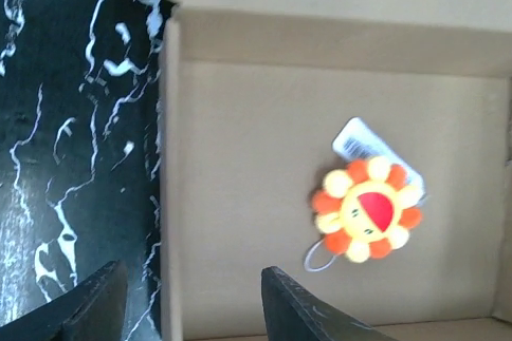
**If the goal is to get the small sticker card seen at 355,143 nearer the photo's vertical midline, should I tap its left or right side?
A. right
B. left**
A

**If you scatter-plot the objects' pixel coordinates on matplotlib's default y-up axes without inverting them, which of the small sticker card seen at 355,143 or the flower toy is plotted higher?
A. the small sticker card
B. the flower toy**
B

